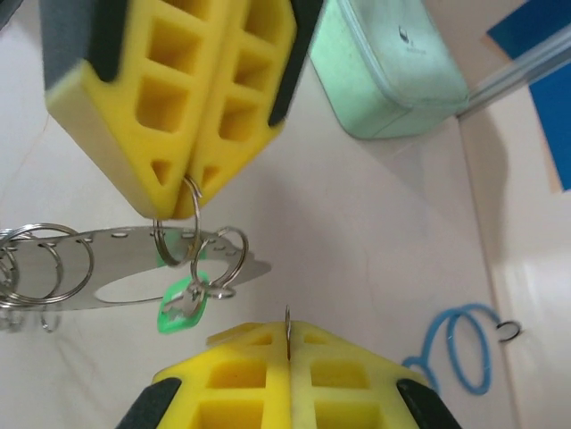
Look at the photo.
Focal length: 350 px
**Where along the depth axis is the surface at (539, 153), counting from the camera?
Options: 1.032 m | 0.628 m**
0.628 m

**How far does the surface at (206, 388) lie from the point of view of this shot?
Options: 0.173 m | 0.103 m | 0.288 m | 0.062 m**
0.062 m

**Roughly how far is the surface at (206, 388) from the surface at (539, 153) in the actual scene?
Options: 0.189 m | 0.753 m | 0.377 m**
0.753 m

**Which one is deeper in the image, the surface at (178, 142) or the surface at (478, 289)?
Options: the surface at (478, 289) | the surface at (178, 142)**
the surface at (478, 289)

